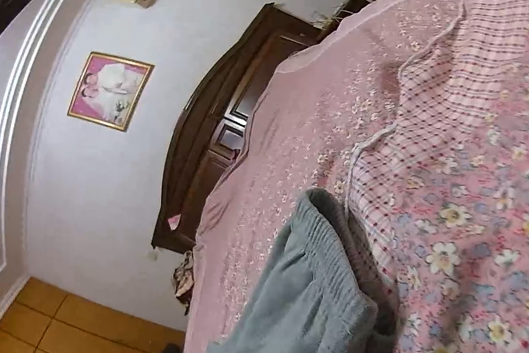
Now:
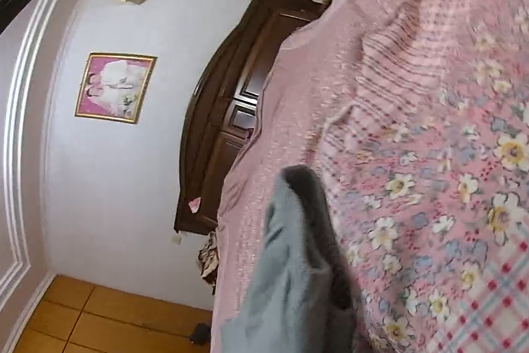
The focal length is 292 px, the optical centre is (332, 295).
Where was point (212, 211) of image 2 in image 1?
[191, 229]
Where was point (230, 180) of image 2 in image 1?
[212, 200]
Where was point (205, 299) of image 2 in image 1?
[178, 319]
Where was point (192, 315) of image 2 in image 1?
[163, 334]
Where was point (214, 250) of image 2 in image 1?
[189, 270]
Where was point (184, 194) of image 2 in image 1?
[164, 209]
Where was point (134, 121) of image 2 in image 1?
[124, 128]
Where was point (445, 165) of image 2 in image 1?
[506, 203]
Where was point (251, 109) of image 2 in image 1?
[239, 130]
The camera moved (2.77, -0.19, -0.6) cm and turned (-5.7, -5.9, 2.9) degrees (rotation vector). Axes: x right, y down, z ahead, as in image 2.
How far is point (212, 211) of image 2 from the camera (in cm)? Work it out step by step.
In image 1: (191, 229)
Lens distortion: too large to triangulate
Depth: about 198.2 cm
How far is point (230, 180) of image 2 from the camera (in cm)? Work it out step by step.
In image 1: (212, 200)
Lens distortion: too large to triangulate
Depth: about 155.9 cm
